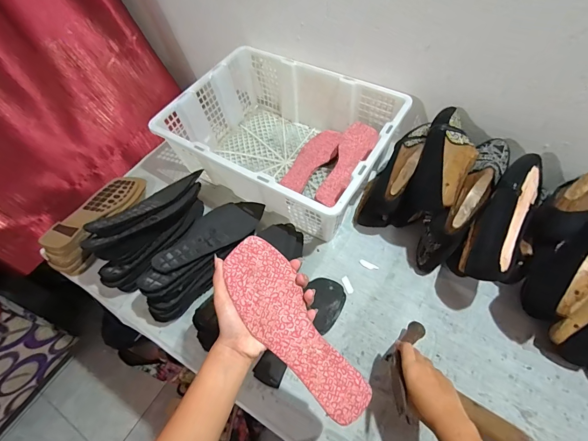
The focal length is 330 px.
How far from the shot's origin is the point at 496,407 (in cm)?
52.3

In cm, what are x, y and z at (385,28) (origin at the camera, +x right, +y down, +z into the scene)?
(18.1, -38.0, 65.5)

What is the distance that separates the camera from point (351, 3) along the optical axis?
2.142ft

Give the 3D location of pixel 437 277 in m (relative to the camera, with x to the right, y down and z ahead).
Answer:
(0.281, 0.111, 0.649)

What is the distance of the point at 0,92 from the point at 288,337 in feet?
2.774

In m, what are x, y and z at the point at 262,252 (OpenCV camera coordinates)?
(-0.039, 0.041, 0.417)

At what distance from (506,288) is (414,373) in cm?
30.5

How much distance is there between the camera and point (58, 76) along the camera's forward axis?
829mm

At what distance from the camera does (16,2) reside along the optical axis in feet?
2.378

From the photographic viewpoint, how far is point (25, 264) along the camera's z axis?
0.891m

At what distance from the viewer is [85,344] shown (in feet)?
4.424

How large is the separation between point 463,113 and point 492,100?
5.8 cm

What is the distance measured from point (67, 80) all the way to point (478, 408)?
43.49 inches

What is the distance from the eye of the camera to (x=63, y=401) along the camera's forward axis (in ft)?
4.128

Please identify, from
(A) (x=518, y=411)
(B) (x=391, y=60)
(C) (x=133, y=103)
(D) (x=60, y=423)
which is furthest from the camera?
(D) (x=60, y=423)

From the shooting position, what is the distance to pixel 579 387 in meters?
0.527

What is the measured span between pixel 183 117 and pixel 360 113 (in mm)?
418

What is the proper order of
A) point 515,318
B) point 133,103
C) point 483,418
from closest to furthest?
point 483,418, point 515,318, point 133,103

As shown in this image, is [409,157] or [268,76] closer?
[409,157]

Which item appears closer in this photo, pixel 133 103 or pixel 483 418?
pixel 483 418

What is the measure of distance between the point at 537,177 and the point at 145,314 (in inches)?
29.77

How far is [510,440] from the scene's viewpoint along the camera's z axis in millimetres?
438

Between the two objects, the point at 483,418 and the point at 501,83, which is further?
the point at 501,83
